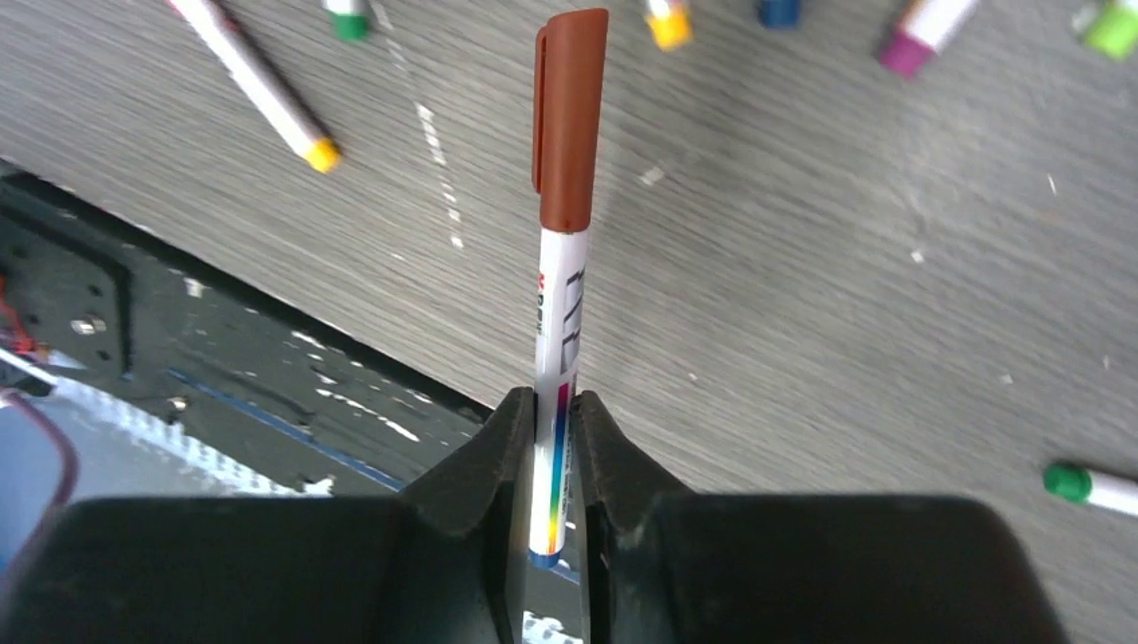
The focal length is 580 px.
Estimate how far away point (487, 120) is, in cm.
18.0
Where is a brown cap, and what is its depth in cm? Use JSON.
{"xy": [575, 32], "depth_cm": 10.4}
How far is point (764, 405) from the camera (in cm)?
20.1
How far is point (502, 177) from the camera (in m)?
0.188
